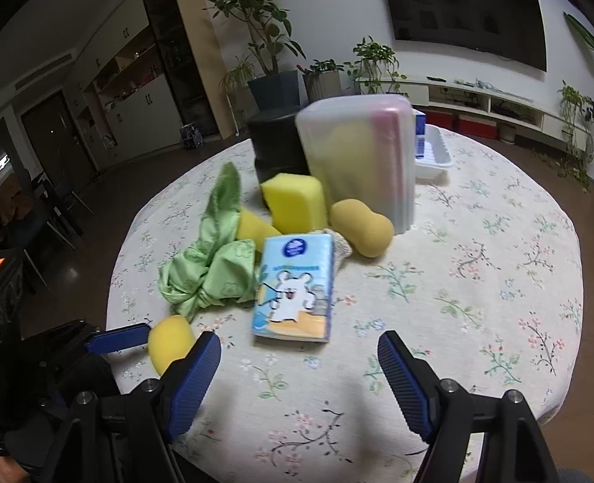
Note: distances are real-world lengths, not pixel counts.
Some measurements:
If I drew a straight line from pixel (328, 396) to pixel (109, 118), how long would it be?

around 4.257 m

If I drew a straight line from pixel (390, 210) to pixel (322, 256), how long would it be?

around 0.094 m

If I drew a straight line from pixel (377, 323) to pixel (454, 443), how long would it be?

around 0.129 m

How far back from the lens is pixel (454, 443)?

around 0.041 m

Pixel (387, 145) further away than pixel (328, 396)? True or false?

true

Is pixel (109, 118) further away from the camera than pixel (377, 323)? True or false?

true

